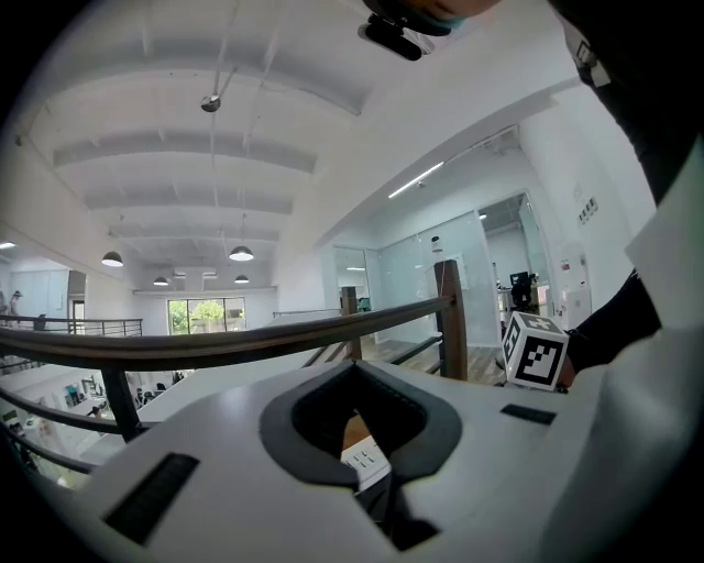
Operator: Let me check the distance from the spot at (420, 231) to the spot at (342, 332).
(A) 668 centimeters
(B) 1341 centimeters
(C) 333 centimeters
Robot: C
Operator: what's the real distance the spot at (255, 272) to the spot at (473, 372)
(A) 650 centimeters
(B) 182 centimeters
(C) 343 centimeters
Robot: A
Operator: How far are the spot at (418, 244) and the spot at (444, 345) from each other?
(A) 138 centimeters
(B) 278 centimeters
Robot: B
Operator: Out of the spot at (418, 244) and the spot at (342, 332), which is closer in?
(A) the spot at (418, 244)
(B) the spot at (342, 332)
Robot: B
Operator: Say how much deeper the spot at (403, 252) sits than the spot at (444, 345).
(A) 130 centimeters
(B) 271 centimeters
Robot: B
